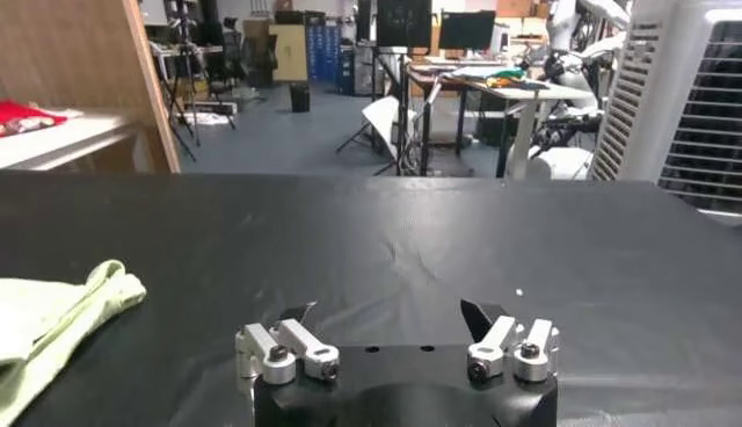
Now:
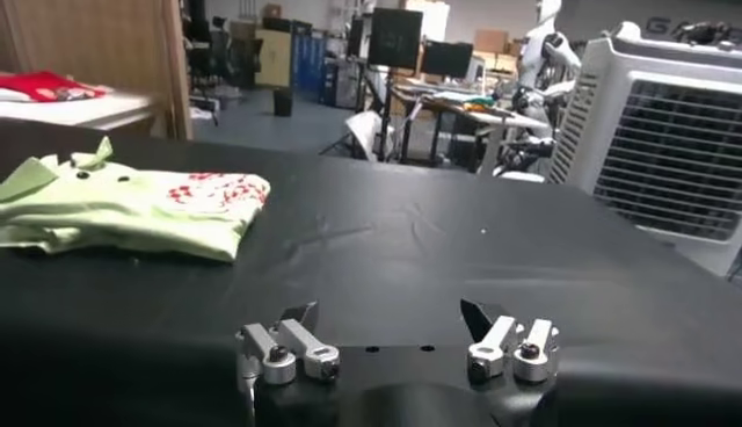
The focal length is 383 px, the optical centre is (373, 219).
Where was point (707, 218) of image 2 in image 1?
out of view
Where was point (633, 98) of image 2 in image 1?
[714, 47]
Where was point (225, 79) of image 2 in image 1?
[243, 80]
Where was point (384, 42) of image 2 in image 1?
[392, 20]
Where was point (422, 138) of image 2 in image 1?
[447, 119]
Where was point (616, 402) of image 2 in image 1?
out of view
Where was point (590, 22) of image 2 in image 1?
out of view
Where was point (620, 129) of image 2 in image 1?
[696, 90]
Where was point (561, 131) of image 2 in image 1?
[611, 100]
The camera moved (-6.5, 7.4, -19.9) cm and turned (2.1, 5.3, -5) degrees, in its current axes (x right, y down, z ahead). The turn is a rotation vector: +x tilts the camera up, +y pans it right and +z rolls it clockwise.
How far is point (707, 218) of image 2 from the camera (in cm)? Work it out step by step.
In image 1: out of view, so can't triangulate
Estimated depth ~ 122.5 cm
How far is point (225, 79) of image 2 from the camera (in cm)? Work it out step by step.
In image 1: (243, 80)
Lens distortion: small
With the camera's turn undone = (243, 80) rotated by (-2.1, -5.3, 5) degrees = (217, 79)
Parallax in x = 217 - 225 = -8 px, too small to triangulate
Estimated depth ~ 624.3 cm
